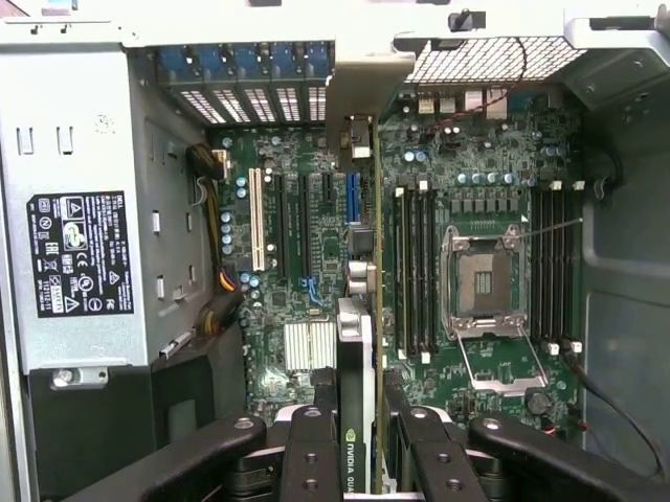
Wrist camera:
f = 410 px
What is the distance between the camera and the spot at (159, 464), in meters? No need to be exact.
0.08 m
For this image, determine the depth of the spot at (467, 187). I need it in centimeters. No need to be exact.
36 cm
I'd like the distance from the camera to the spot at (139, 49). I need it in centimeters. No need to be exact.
22 cm
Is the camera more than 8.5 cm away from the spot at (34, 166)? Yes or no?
yes
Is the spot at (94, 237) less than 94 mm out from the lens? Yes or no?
no
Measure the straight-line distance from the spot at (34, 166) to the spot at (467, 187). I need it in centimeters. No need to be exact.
31 cm
